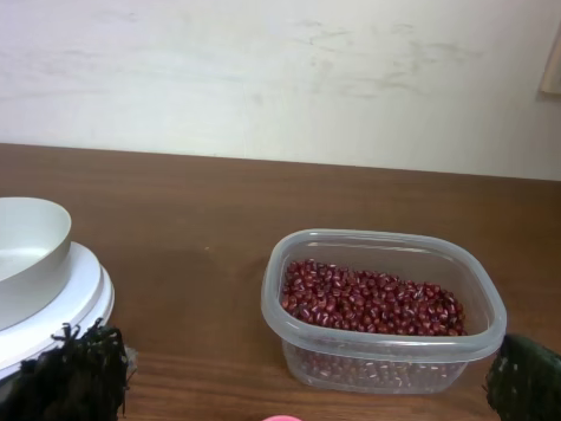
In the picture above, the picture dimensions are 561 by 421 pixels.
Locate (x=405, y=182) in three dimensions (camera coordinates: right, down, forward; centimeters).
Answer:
(19.2, -4.3, 57.3)

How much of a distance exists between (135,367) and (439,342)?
217 millimetres

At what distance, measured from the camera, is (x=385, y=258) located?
0.315 meters

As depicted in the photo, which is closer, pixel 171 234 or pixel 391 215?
pixel 171 234

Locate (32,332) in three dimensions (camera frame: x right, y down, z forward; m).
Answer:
(-0.166, 0.082, 0.272)

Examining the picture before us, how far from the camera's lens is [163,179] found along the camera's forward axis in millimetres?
563

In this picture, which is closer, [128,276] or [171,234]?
[128,276]

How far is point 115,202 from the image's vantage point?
0.502m

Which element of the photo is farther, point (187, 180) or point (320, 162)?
point (320, 162)

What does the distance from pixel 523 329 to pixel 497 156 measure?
0.362 metres

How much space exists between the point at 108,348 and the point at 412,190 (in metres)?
0.517

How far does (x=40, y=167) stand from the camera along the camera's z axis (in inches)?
23.10

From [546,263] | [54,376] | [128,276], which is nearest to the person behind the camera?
[54,376]

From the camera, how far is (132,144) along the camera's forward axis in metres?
0.647

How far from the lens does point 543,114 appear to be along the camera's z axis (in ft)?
1.819

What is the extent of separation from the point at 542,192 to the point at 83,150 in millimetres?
734

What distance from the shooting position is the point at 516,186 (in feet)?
1.893

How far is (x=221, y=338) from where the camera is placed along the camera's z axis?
1.035 feet

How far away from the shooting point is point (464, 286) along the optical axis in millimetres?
284

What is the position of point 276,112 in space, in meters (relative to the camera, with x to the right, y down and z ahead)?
(-0.004, -0.151, 0.598)

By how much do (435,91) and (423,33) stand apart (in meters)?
0.085

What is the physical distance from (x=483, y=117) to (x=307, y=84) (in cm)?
27.8

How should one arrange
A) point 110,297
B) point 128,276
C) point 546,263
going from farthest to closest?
1. point 546,263
2. point 128,276
3. point 110,297
